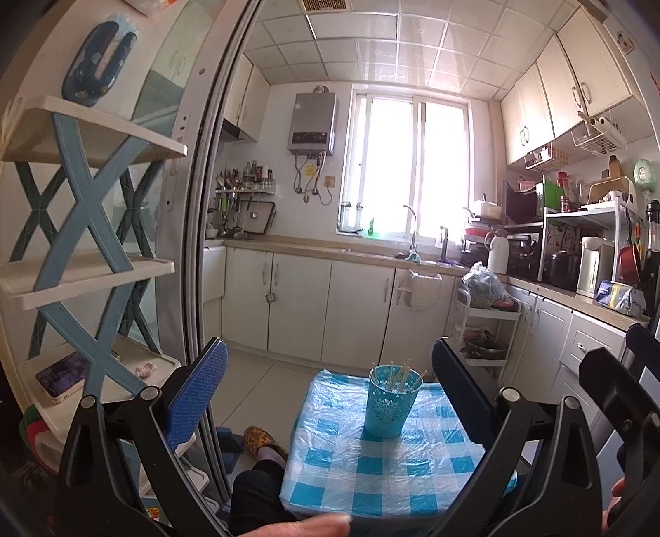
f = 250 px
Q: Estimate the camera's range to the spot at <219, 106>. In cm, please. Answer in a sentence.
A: The camera sees the spot at <219, 106> at a depth of 40.8 centimetres.
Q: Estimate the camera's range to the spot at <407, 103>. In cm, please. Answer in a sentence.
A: The camera sees the spot at <407, 103> at a depth of 188.1 centimetres.
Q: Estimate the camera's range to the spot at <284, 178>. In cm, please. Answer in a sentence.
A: The camera sees the spot at <284, 178> at a depth of 200.2 centimetres.
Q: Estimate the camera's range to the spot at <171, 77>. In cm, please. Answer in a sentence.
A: The camera sees the spot at <171, 77> at a depth of 37.0 centimetres.
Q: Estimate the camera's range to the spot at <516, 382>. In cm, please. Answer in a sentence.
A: The camera sees the spot at <516, 382> at a depth of 97.5 centimetres.
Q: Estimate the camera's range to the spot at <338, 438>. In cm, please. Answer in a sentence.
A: The camera sees the spot at <338, 438> at a depth of 51.1 centimetres.
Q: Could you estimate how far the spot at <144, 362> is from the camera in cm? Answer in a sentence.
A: The picture puts the spot at <144, 362> at a depth of 31.0 centimetres.
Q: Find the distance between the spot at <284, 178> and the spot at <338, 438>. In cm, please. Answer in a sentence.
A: Measured in 3D, the distance from the spot at <284, 178> to the spot at <338, 438> is 192.3 centimetres.
